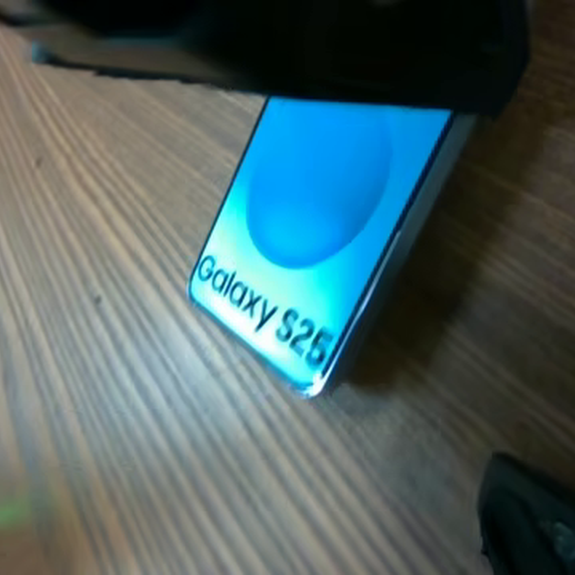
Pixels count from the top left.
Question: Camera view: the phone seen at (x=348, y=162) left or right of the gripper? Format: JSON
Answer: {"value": "right"}

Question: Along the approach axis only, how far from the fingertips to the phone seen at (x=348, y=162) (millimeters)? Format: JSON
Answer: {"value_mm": 52}

